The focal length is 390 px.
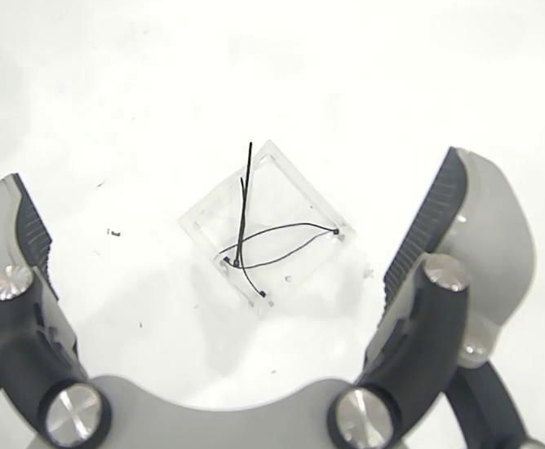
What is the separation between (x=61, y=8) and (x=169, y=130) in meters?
0.164

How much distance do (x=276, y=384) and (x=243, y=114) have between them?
8.35 inches

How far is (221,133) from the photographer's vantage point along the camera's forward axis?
0.319m

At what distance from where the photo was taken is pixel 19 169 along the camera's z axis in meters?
0.314

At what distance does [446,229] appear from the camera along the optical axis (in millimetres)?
95

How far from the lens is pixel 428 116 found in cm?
32.1

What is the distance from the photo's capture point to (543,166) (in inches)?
12.62

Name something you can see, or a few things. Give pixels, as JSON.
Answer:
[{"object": "small clear square plastic plate", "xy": [303, 201]}]

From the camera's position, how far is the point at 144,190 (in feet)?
1.044

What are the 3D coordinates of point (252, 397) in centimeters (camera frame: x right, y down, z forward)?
(-1.4, 13.0, 32.3)

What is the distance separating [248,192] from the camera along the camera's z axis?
320 mm

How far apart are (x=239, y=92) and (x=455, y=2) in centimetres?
19.2

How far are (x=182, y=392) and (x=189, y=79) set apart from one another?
254 millimetres

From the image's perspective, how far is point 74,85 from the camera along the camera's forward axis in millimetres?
314

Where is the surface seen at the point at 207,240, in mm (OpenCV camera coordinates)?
(-49, 13, 320)
